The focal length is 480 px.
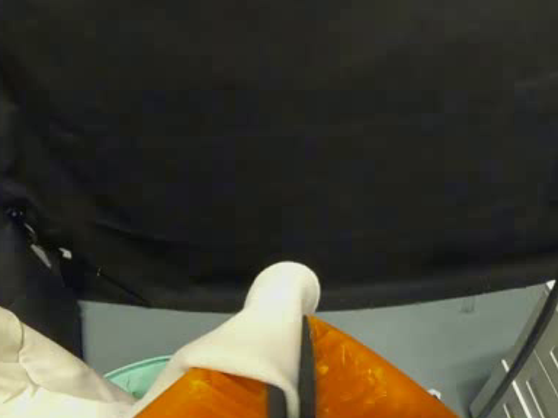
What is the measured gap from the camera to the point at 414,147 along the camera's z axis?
90.1 cm

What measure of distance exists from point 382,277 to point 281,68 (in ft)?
2.15

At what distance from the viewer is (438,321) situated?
45.48 inches

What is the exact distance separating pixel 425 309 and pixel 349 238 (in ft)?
1.16

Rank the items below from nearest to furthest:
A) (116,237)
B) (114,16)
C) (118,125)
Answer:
(114,16) < (118,125) < (116,237)

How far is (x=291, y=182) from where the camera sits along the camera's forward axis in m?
0.96

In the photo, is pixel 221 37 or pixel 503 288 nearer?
pixel 221 37

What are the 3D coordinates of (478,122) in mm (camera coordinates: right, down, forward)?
(403, -183, 864)

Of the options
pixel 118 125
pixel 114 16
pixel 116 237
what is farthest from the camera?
pixel 116 237

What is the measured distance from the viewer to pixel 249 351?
0.12m

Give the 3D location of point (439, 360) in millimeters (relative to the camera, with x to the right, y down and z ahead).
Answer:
(386, 445, 1060)

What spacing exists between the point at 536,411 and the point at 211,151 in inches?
31.80

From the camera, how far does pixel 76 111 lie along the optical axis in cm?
84.8

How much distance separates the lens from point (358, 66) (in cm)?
78.8

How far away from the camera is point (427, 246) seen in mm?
1083

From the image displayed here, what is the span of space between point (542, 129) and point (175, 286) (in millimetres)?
971

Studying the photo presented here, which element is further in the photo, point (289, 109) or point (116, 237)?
point (116, 237)

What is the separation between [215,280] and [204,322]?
0.546ft

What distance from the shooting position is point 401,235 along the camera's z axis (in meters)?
1.06

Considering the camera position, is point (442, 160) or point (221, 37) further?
point (442, 160)

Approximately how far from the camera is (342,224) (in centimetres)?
103.2

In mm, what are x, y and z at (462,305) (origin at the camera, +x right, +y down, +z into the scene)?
(487, 317, 1178)

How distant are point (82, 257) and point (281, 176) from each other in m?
0.57
